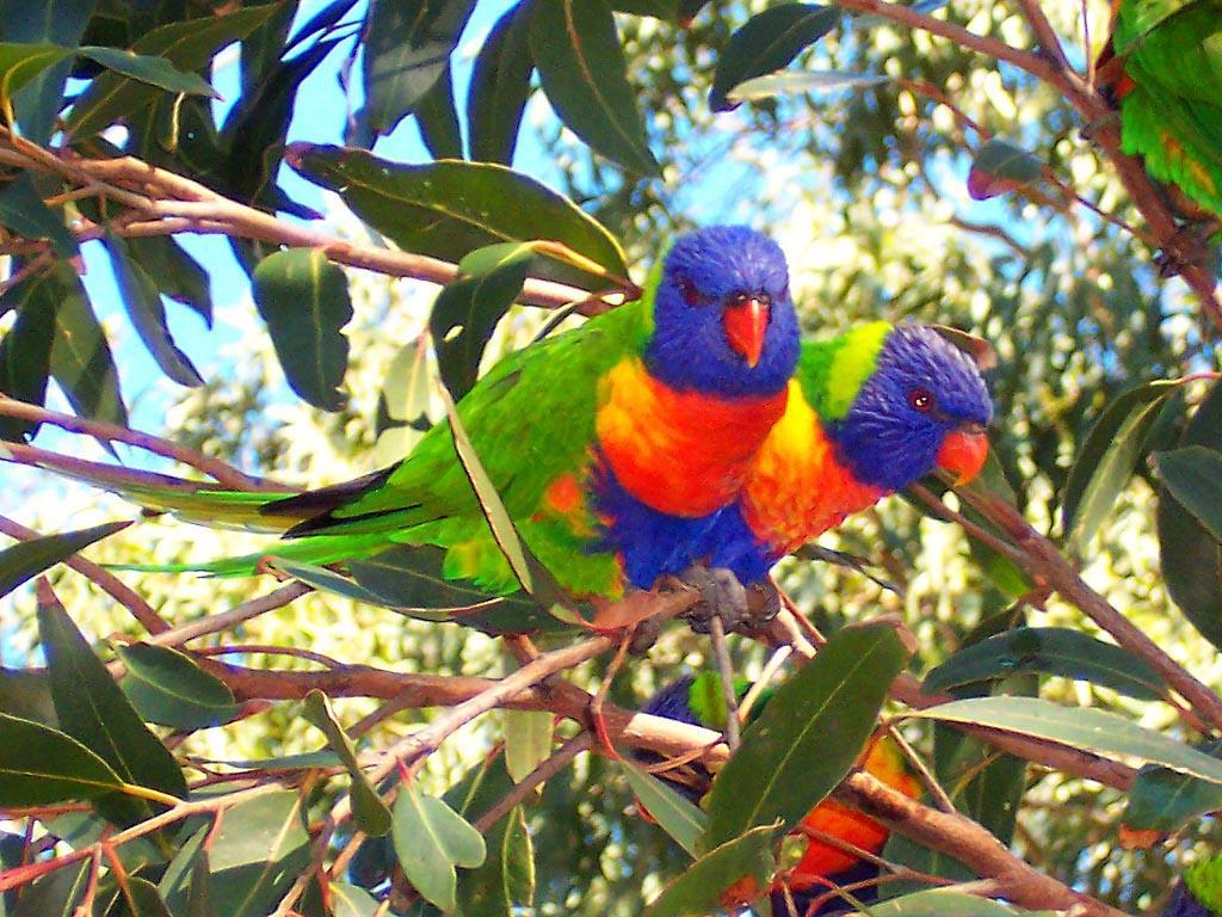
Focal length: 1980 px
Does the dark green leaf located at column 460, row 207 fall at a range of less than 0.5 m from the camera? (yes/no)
No

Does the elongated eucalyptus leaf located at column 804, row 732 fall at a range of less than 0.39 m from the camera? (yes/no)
No

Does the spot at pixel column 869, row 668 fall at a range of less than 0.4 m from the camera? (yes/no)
No

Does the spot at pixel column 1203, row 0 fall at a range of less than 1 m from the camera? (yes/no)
Yes

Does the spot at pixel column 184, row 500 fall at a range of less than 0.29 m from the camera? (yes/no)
No

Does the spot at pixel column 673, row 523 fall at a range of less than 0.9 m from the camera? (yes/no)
Yes

